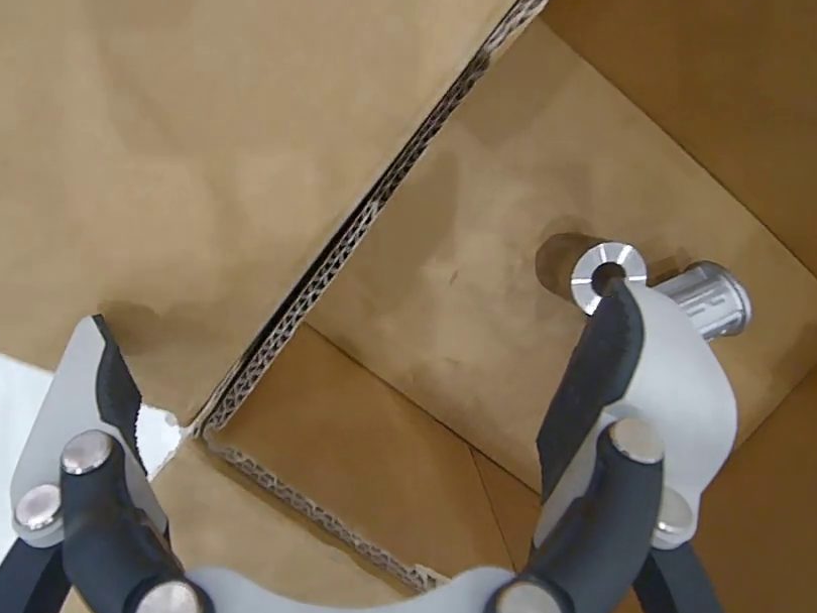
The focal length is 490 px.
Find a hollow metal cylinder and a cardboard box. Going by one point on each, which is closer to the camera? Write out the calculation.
Hollow metal cylinder: pixel (707, 292), depth ~ 26.3 cm
Cardboard box: pixel (107, 59), depth ~ 11.7 cm
Compare the depths: 11.7 < 26.3
Answer: cardboard box
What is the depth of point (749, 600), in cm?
25.4
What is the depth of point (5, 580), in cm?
7.8
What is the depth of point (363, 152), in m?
0.13
